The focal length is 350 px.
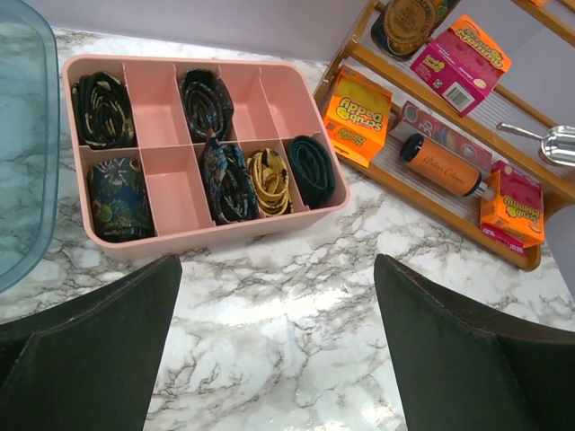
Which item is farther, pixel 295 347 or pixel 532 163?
pixel 532 163

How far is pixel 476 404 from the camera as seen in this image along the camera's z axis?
6.9cm

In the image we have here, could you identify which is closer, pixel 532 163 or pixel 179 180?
pixel 179 180

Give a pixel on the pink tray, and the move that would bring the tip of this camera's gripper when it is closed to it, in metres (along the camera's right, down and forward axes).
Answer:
(207, 235), offset (-0.084, -0.001, 0.236)

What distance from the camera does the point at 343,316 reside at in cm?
48.3

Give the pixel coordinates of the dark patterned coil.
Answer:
(225, 180)

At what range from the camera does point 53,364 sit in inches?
2.83

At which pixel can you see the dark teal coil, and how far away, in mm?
[312, 168], 474 mm

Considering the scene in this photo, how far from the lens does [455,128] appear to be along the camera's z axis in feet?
2.207

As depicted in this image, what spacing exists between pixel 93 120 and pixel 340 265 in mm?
366

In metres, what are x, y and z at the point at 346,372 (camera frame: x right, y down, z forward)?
(0.073, 0.198, 0.454)

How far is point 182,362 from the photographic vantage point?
390 mm

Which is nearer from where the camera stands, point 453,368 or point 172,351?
point 453,368

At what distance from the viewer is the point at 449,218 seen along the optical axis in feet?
1.960

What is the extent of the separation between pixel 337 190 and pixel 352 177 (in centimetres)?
12.8

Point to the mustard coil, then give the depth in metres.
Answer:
(269, 181), 0.447 metres

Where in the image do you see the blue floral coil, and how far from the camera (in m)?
[119, 197], 0.352 m

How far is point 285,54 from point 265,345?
49.9 centimetres

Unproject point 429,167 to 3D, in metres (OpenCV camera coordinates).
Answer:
(0.231, -0.087, 0.582)

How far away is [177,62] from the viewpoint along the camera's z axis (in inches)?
17.40

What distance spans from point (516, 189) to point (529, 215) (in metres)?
0.052

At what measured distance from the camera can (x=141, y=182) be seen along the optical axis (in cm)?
37.4
